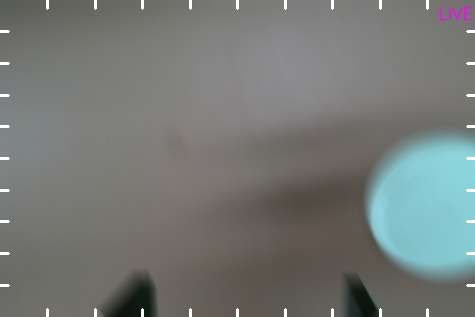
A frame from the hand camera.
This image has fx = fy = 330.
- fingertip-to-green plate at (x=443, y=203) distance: 34.3 centimeters.
